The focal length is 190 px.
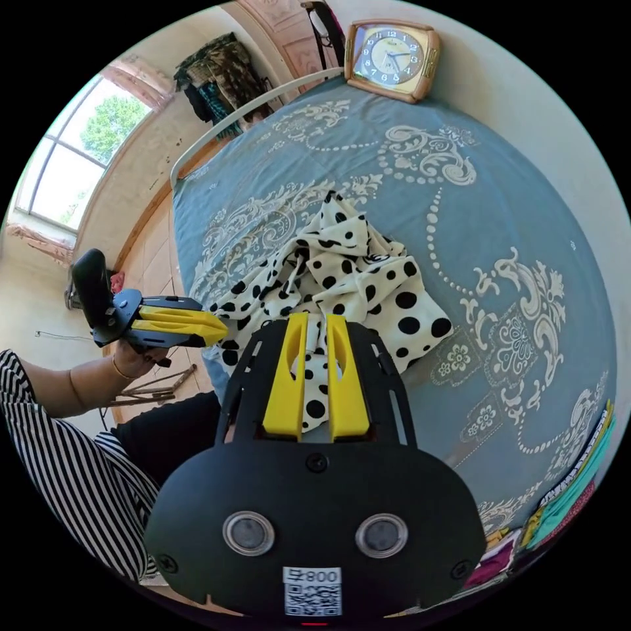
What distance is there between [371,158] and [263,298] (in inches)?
14.35

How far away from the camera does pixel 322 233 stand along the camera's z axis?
9.43 inches

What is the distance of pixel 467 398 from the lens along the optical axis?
20.1cm

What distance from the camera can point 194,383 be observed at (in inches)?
42.22

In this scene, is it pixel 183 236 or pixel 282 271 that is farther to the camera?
pixel 183 236

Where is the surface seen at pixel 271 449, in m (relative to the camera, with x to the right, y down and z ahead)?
(-0.013, 0.039, 0.047)

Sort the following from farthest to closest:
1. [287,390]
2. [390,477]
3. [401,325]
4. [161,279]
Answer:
1. [161,279]
2. [401,325]
3. [287,390]
4. [390,477]

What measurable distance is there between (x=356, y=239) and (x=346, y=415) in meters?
0.222

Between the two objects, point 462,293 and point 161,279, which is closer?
point 462,293

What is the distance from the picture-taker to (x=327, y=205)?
0.246 m

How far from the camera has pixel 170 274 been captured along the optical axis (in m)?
1.338

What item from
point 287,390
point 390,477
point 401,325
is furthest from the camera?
point 401,325

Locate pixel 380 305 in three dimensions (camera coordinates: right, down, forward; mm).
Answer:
(84, -20, 230)

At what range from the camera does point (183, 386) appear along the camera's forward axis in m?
1.098

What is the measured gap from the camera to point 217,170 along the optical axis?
1.450 ft

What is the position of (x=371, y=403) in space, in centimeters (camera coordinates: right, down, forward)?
(2.2, 3.3, 6.7)

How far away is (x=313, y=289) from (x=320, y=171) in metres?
0.276

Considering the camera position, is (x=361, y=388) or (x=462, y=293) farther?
(x=462, y=293)

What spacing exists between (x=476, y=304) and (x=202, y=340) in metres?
0.396

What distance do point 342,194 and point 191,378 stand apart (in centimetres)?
136.9

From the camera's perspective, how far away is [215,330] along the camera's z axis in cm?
23.7

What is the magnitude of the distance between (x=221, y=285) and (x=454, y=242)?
1.443ft

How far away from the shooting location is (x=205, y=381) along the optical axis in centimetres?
104.5
